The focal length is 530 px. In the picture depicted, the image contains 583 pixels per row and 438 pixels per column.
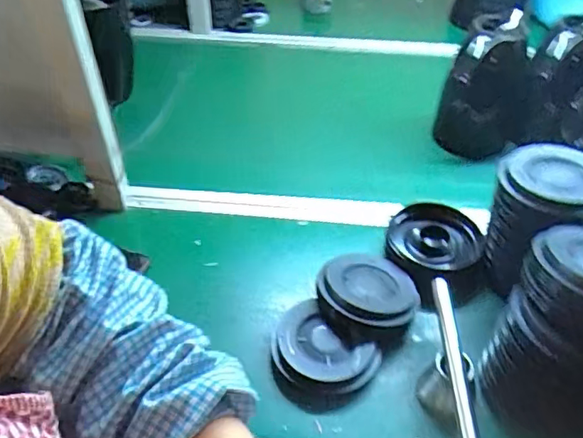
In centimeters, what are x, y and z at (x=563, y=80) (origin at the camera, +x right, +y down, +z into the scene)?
(44.8, -22.8, 86.7)

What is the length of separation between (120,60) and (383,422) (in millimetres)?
735

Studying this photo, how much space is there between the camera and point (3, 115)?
763 millimetres

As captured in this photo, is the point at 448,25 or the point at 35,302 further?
the point at 448,25

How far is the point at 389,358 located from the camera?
59.8 centimetres

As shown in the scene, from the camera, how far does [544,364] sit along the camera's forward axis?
1.724ft

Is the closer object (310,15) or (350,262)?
(350,262)

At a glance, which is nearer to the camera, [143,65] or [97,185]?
[97,185]

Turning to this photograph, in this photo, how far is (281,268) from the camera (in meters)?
0.70

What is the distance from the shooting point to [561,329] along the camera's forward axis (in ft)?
1.67

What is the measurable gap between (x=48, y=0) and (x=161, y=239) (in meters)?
0.32

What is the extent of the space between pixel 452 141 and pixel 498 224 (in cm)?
25.1

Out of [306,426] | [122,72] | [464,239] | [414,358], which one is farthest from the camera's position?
[122,72]

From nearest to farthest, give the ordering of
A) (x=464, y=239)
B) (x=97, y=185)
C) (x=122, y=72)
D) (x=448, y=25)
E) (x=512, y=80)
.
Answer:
1. (x=464, y=239)
2. (x=97, y=185)
3. (x=512, y=80)
4. (x=122, y=72)
5. (x=448, y=25)

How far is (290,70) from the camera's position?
1132 mm

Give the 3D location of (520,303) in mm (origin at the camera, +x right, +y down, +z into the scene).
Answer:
(231, 86, 531)

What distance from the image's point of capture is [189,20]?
4.285 ft

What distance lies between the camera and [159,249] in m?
0.71

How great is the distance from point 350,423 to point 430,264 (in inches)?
9.18

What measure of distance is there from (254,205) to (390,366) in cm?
31.4

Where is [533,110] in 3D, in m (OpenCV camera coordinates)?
(0.385, -0.172, 0.836)

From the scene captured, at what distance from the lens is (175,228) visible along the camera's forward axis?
0.74 m

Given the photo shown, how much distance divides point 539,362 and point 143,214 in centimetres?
54.0
